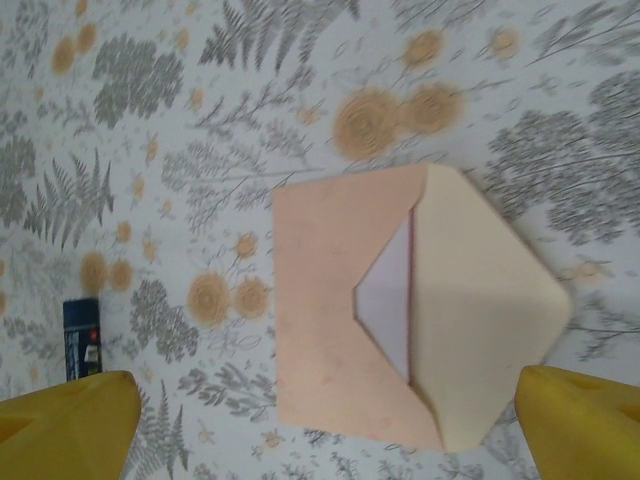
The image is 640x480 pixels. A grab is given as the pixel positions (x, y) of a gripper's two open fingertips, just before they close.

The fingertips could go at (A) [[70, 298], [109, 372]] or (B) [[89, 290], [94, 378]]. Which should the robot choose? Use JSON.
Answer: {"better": "B", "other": "slips"}

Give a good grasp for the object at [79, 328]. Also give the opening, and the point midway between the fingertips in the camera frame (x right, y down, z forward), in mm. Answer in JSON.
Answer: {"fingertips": [[84, 286], [92, 383]], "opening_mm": 88, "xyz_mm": [-215, 87, 355]}

